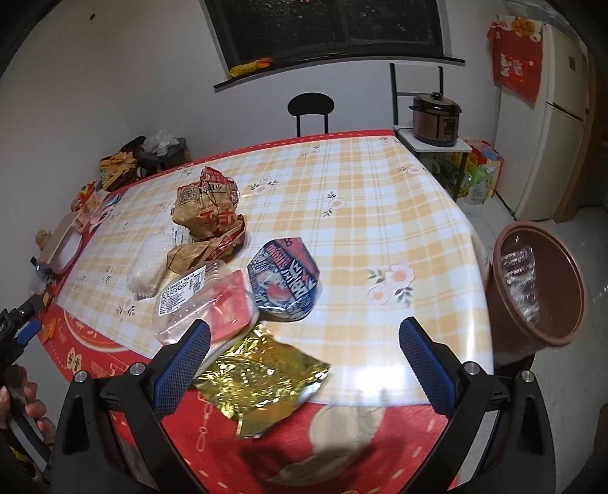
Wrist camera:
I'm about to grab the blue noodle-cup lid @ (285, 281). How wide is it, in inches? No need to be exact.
4 inches.

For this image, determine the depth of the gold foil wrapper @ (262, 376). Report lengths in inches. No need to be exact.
9 inches.

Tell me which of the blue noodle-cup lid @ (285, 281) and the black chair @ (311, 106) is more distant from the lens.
The black chair.

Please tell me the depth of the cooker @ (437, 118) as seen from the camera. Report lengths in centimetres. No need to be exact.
88 centimetres.

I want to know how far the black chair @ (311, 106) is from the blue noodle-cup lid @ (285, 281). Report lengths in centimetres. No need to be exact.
97 centimetres.

